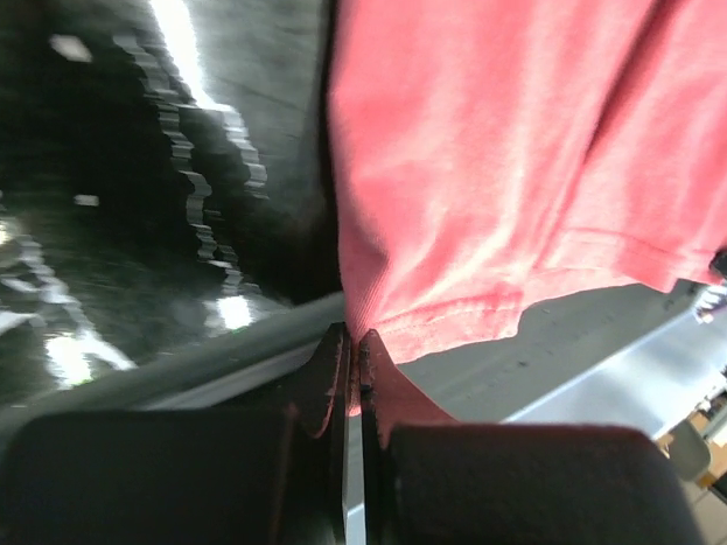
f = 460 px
(1) How far is point [275, 384] from where the picture was taken?
[A] 0.167 meters
[B] 0.095 meters
[C] 0.294 meters
Solution: A
(2) Estimate depth: the cloth located at [489, 167].
[A] 0.252 meters
[B] 0.148 meters
Solution: B
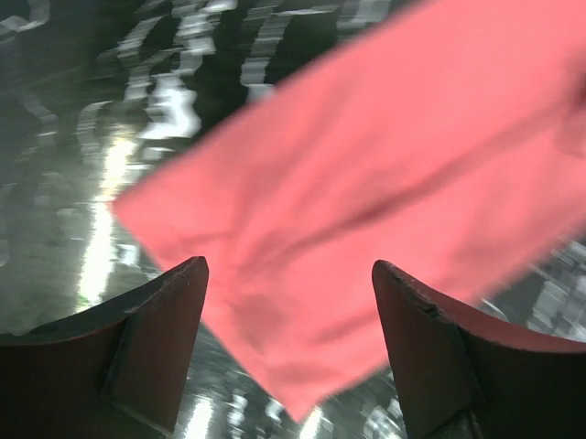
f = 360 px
(3) How far is point [109, 292] from where the picture was taken?
[A] 0.250 meters
[B] 0.123 meters
Solution: A
(4) Estimate depth: the shirt located at [366, 165].
[A] 0.174 meters
[B] 0.270 meters
Solution: B
